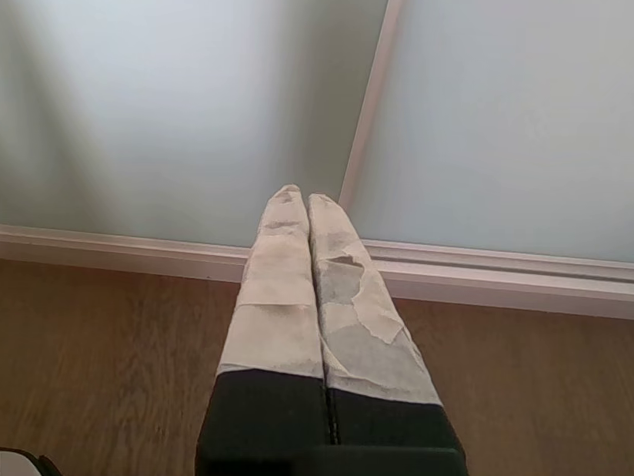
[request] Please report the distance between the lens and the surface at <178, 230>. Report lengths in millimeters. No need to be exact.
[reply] about 772 millimetres
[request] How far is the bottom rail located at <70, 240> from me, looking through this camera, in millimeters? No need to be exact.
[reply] about 777 millimetres
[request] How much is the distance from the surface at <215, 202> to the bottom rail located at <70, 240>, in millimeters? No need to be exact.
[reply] about 272 millimetres
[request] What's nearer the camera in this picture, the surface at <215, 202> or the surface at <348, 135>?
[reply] the surface at <348, 135>
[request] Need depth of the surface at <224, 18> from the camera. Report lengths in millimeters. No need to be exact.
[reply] about 483 millimetres
